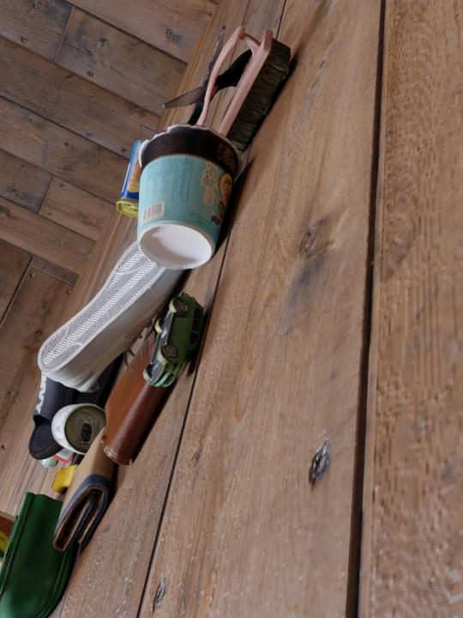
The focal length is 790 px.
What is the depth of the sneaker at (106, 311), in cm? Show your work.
Edge pixels: (157, 264), (53, 381)
True span across the view ≈ 18.5 cm
Span in the image = √((157 − 53)² + (381 − 264)²) = 157 px
Depth = focal length × true span ÷ span in the image = 790 × 18.5 ÷ 157 = 93.1 cm
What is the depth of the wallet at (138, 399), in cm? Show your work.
Edge pixels: (155, 340), (104, 451)
True span across the view ≈ 11.9 cm
Span in the image = √((155 − 104)² + (451 − 340)²) = 122 px
Depth = focal length × true span ÷ span in the image = 790 × 11.9 ÷ 122 = 77.1 cm
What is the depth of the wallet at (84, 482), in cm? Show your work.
Edge pixels: (105, 428), (64, 550)
True span across the view ≈ 13.1 cm
Span in the image = √((105 − 64)² + (550 − 428)²) = 129 px
Depth = focal length × true span ÷ span in the image = 790 × 13.1 ÷ 129 = 80.2 cm
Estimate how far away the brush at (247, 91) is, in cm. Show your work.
Edge pixels: (271, 32), (217, 134)
True span across the view ≈ 12.7 cm
Span in the image = √((271 − 217)² + (134 − 32)²) = 115 px
Depth = focal length × true span ÷ span in the image = 790 × 12.7 ÷ 115 = 87.2 cm
